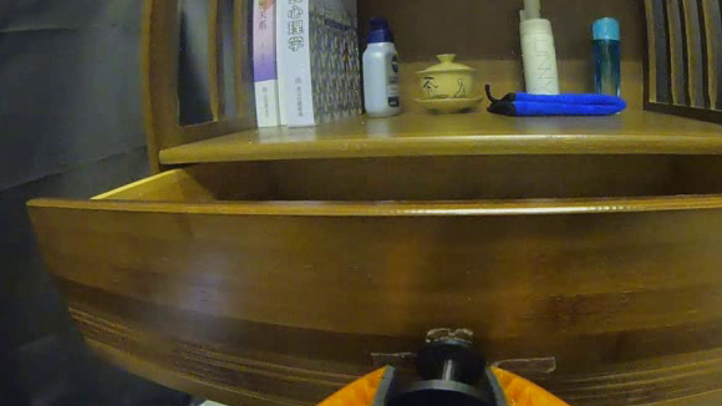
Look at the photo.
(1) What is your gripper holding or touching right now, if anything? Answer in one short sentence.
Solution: My gripper is at the dark knob on the front of the wooden drawer.
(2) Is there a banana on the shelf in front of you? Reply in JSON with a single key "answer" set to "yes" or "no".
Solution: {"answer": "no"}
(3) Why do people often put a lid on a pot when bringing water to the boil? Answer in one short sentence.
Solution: A lid traps heat and steam, so the water boils faster.
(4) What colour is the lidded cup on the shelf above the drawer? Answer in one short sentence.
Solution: The lidded cup is pale yellow.
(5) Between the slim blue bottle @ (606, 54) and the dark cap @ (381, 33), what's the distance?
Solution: About 28.3cm.
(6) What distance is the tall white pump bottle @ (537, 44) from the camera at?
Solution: About 43.9cm.
